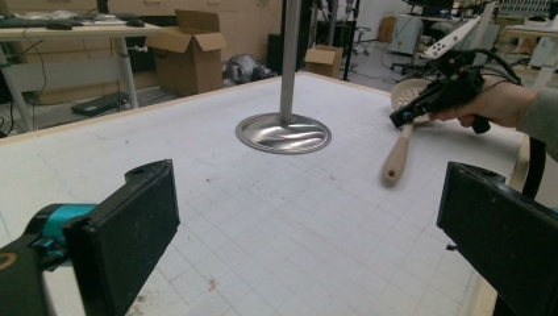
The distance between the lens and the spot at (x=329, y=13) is 3.14 m.
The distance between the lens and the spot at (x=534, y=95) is 0.40 m.
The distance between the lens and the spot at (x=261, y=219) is 0.28 m.
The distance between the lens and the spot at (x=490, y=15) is 3.15 m.
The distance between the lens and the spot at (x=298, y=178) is 0.34 m.
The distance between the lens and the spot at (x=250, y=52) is 3.14 m.
